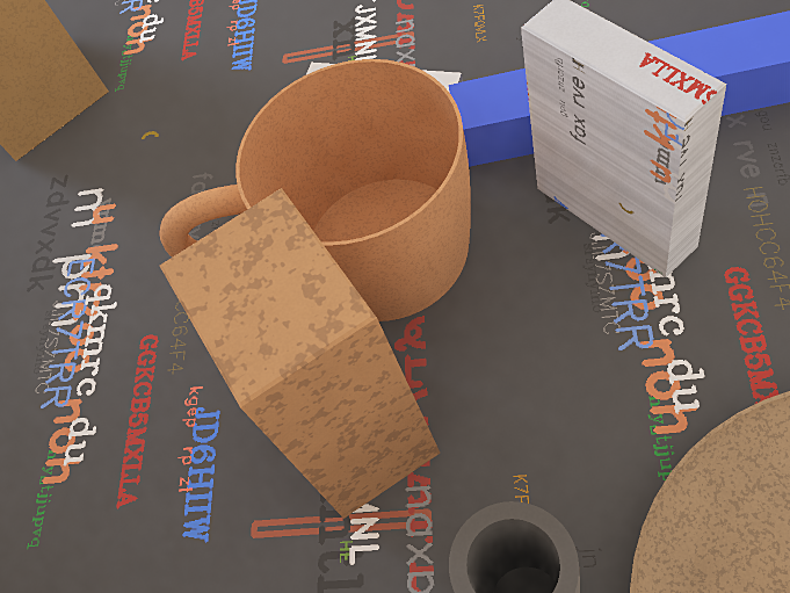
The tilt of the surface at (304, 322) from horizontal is 0°.
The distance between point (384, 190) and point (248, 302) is 5.5 inches.
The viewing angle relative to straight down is 32°.
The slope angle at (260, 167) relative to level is 87°.
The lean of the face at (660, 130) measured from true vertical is 0°.
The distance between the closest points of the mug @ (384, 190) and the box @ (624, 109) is 0.9 inches.
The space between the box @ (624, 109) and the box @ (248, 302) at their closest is 3.5 inches.
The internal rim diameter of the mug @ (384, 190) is 2.9 inches.
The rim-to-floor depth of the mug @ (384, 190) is 2.3 inches.
